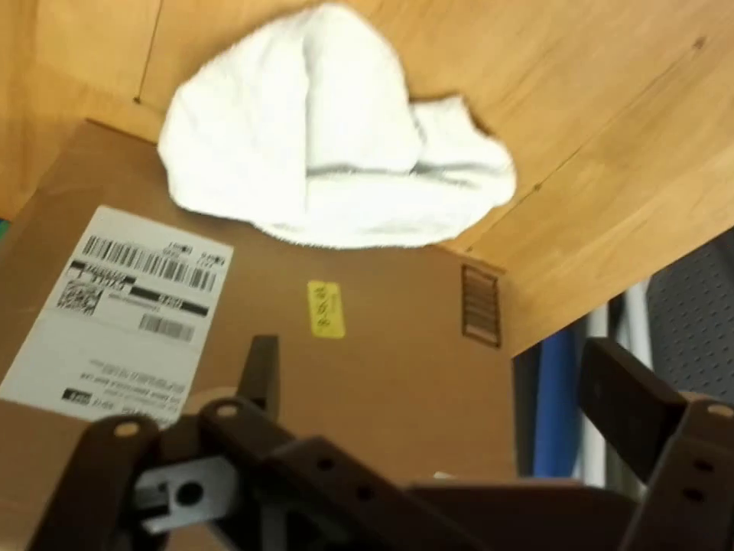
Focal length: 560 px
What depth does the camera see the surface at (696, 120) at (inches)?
16.0 in or so.
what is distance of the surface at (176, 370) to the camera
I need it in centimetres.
It's roughly 33.1 cm from the lens.
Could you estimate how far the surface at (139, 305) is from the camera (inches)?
Its depth is about 13.6 in.
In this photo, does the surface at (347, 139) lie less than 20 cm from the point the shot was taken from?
no
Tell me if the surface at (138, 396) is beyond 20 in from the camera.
no
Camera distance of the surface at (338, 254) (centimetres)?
Depth: 46.5 cm.
